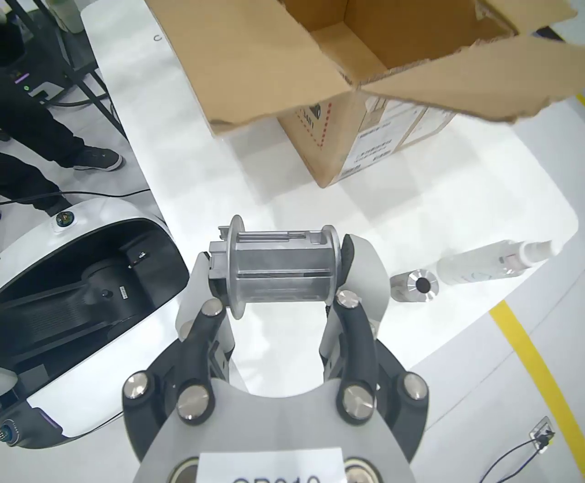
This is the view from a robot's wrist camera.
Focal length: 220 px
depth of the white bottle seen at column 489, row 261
22.9 cm.

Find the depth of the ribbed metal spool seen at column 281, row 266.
10.7 cm.

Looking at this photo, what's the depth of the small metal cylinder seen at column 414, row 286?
26.4 cm.

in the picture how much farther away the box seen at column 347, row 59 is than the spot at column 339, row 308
30.7 cm.

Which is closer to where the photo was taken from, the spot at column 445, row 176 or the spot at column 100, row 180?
The spot at column 445, row 176.

